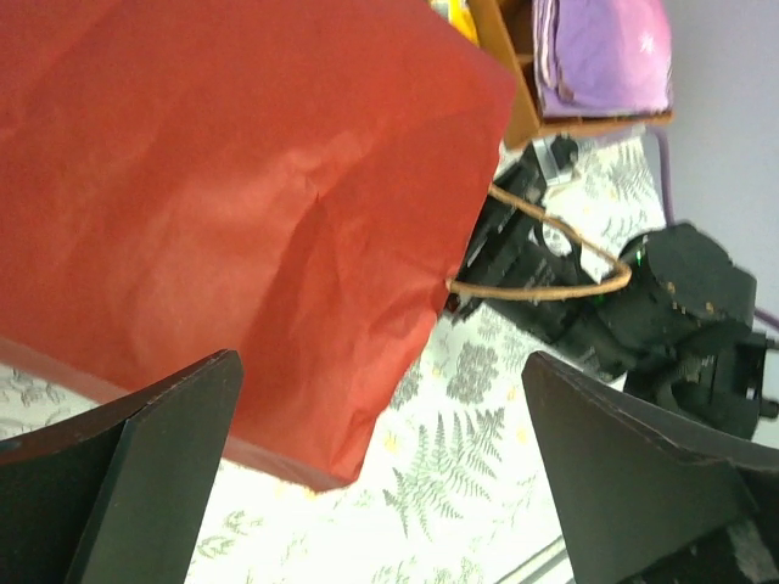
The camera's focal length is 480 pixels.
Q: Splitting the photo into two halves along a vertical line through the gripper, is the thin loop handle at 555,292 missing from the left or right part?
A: left
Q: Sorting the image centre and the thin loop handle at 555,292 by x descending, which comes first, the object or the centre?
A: the object
